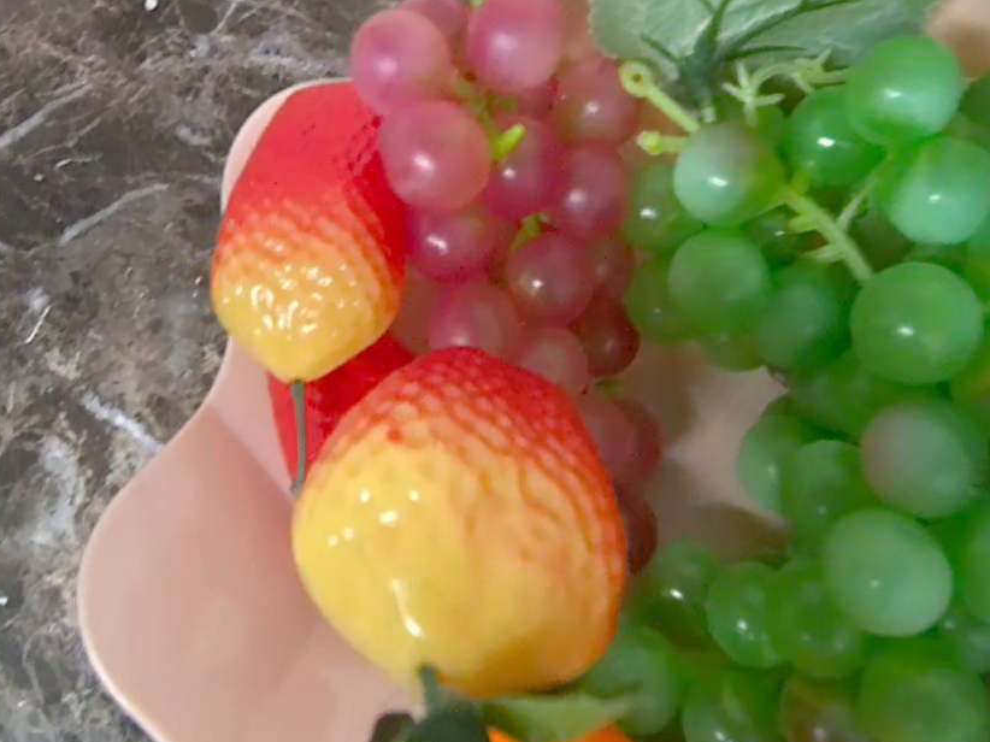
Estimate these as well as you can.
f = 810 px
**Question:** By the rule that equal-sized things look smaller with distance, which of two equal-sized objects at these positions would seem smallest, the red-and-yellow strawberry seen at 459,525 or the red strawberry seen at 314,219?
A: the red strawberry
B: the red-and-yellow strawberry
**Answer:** A

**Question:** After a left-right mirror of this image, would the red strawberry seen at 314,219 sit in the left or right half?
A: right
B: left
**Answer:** A

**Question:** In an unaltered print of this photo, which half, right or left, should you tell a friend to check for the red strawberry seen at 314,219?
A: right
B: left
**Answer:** B

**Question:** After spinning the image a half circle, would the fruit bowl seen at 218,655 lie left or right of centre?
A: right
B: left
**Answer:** A

